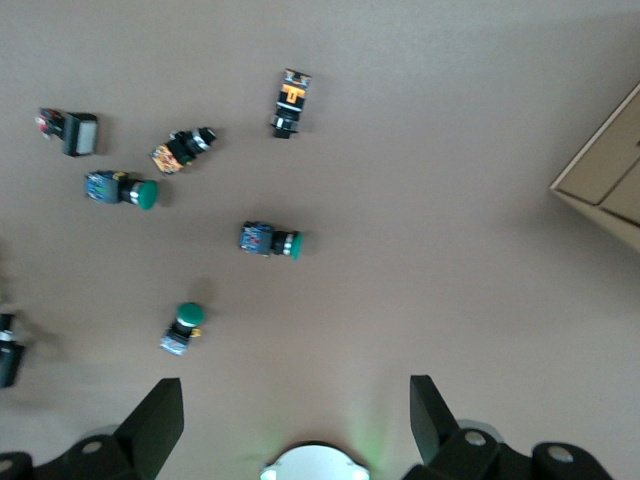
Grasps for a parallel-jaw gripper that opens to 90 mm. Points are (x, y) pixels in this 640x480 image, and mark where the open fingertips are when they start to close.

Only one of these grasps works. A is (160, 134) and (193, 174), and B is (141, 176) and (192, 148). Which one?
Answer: A

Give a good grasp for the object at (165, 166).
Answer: [[169, 127], [202, 165]]

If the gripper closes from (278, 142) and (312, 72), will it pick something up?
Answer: Yes

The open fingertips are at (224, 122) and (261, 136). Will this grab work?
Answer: No

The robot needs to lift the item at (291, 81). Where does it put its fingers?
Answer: [[270, 99], [311, 112]]

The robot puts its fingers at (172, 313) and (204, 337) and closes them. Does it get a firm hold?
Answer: Yes

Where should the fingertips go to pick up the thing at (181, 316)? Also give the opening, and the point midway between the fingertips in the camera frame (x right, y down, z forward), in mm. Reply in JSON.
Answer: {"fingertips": [[167, 316], [206, 335]], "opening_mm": 63, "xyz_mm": [-201, 126, 575]}

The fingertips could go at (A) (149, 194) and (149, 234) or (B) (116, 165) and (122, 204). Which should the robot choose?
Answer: B

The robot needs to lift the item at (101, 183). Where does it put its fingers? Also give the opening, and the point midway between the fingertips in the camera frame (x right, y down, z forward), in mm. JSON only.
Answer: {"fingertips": [[125, 164], [126, 207]], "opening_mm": 57, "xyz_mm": [-253, -71, 495]}

